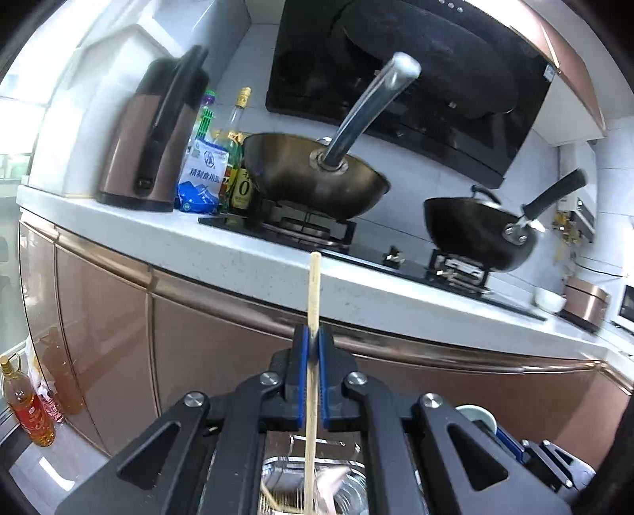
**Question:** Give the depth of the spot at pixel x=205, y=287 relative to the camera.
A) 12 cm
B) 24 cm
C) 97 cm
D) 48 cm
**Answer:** B) 24 cm

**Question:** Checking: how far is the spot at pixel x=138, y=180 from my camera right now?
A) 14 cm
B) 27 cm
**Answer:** B) 27 cm

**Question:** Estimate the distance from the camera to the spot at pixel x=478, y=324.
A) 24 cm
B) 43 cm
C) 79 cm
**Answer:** A) 24 cm

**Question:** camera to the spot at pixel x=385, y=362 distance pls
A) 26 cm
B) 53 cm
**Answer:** A) 26 cm

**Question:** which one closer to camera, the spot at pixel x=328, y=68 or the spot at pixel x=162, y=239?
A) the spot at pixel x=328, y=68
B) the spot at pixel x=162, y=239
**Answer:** B) the spot at pixel x=162, y=239

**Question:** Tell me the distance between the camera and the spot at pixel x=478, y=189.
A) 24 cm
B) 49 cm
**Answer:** B) 49 cm

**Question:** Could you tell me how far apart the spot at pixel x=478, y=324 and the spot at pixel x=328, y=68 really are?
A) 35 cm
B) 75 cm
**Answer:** B) 75 cm

